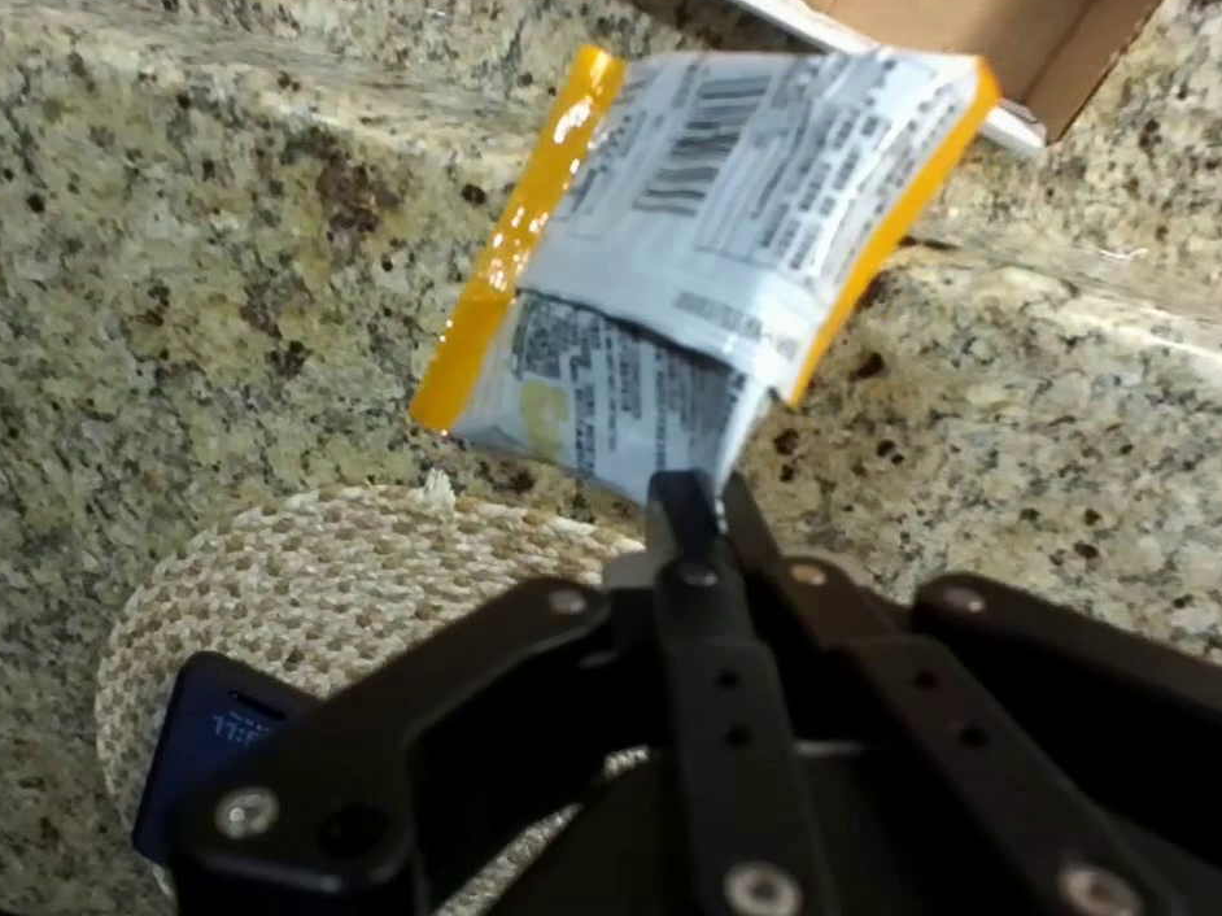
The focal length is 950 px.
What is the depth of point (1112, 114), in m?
0.36
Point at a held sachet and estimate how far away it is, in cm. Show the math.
Pixel: (734, 217)
Edges: (590, 479), (798, 55)
Apparent size = sqrt((798 - 590)**2 + (479 - 55)**2) = 472 px
Actual size ~ 7.8 cm
Depth = focal length * actual size / apparent size = 950 * 7.8 / 472 = 15.7 cm
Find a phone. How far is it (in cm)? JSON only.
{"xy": [203, 727], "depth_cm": 41.7}
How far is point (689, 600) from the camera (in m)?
0.12
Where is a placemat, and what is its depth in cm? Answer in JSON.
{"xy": [282, 590], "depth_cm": 39.0}
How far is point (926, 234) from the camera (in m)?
0.32
